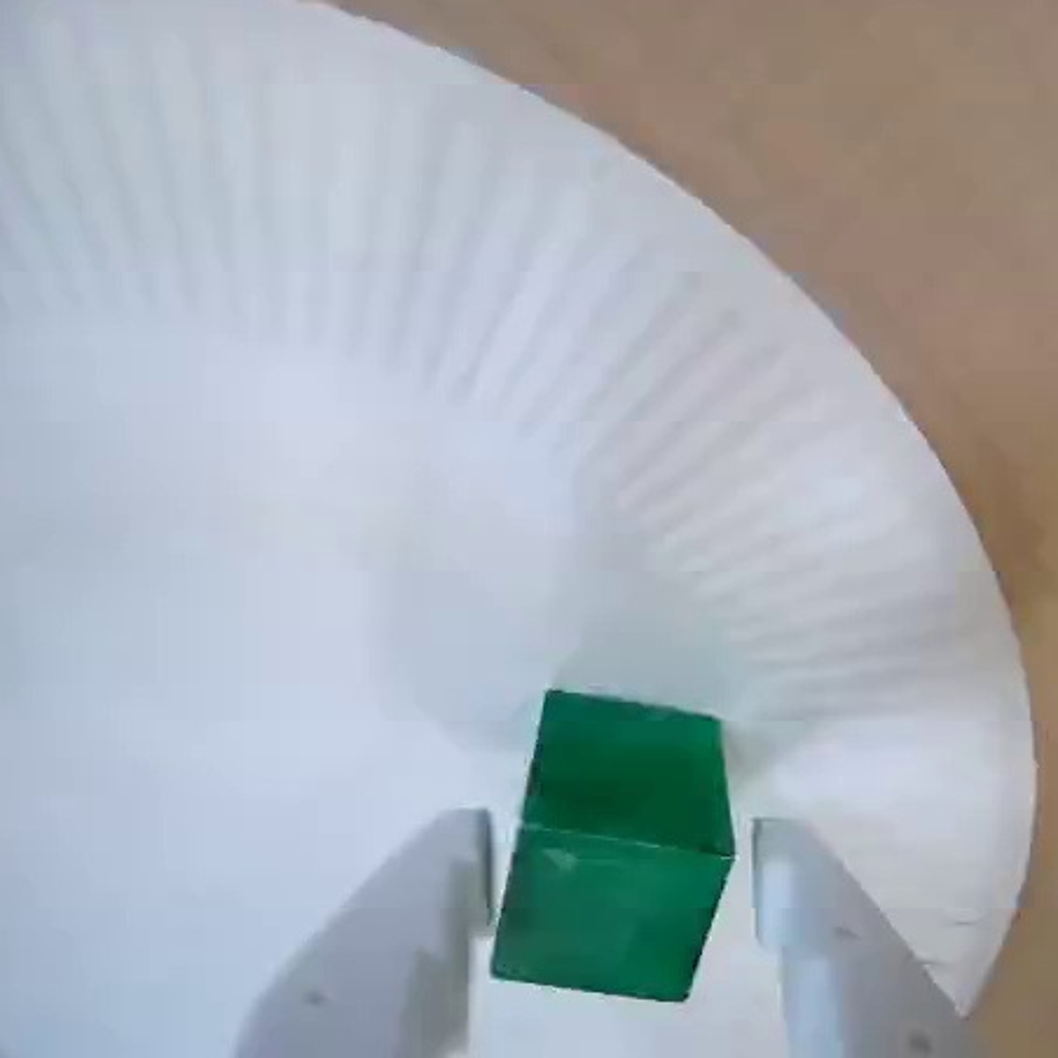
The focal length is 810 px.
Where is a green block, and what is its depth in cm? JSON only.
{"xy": [619, 839], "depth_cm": 9.6}
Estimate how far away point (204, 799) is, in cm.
12.0
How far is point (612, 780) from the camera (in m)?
0.103
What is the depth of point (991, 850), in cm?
12.3
